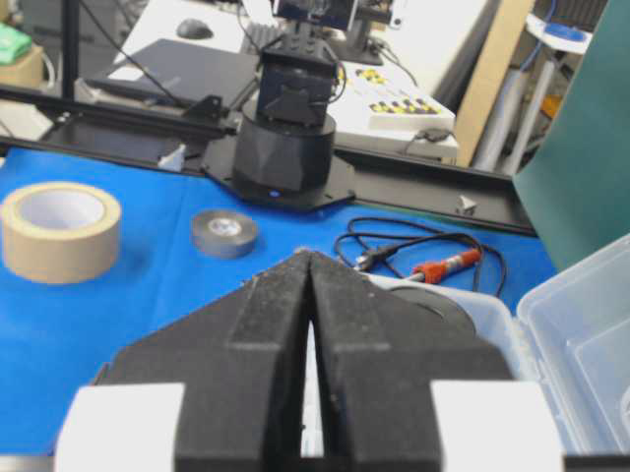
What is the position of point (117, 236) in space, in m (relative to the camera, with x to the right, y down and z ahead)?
(-0.182, -0.008, 0.603)

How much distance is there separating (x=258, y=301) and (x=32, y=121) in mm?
891

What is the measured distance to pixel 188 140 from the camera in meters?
0.88

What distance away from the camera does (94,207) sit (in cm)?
60.9

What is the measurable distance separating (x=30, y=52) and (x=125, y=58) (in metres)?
1.40

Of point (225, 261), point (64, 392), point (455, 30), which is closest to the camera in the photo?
point (64, 392)

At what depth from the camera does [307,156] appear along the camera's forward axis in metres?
0.76

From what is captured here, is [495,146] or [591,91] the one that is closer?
[591,91]

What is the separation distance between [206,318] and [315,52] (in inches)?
24.88

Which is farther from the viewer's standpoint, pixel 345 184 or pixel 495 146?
pixel 495 146

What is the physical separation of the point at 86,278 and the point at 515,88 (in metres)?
2.40

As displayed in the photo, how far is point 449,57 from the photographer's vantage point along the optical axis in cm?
242.6

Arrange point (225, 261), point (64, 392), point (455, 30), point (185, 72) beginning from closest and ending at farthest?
point (64, 392) → point (225, 261) → point (185, 72) → point (455, 30)

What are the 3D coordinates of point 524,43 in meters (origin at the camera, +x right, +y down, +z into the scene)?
(0.865, -0.819, 2.594)

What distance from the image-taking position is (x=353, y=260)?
70.2cm

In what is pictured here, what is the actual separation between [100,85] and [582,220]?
2.411ft

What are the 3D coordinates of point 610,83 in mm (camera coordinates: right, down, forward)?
(349, -189, 744)

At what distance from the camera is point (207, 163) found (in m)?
0.79

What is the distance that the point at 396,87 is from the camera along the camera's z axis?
143.7cm

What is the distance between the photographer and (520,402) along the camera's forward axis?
79mm

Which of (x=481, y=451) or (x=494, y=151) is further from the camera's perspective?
(x=494, y=151)

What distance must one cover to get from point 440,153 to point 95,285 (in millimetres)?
846

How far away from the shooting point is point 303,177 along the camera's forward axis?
77.1 centimetres
